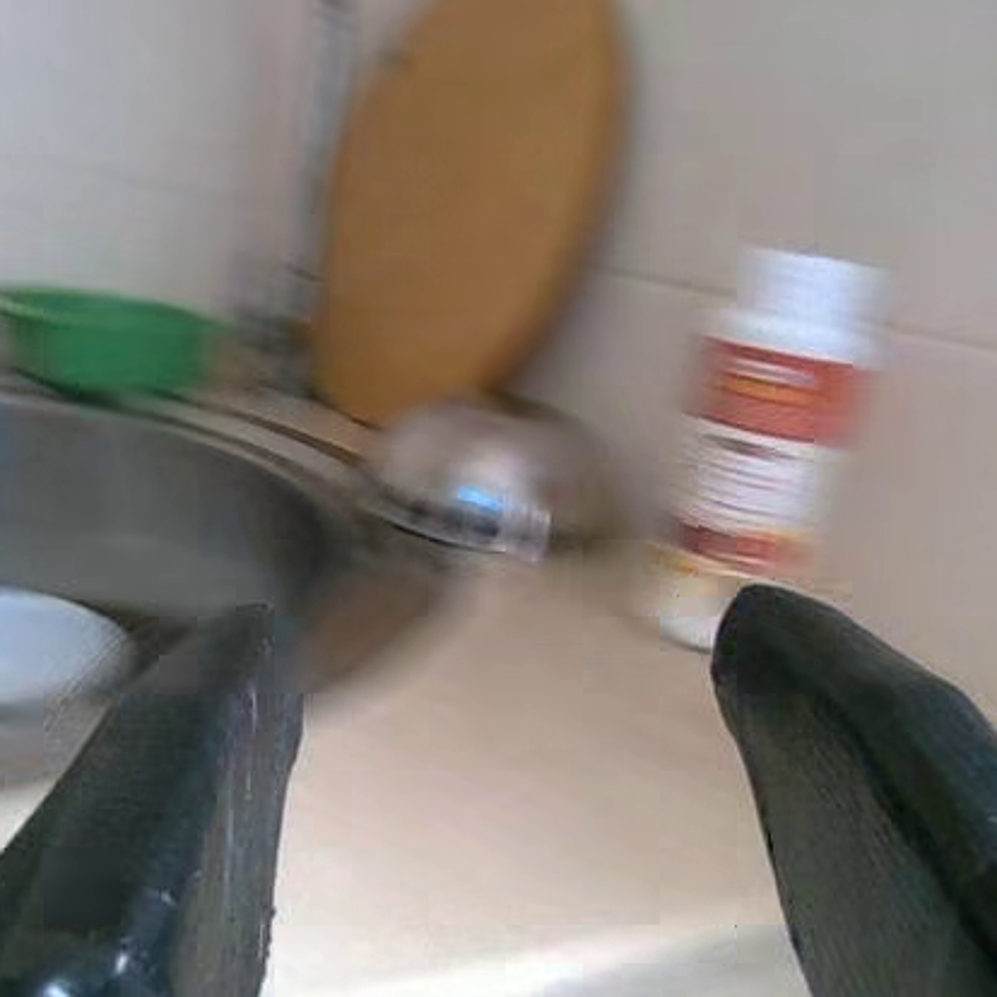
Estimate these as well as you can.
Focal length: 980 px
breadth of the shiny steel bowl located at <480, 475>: 11.2 centimetres.
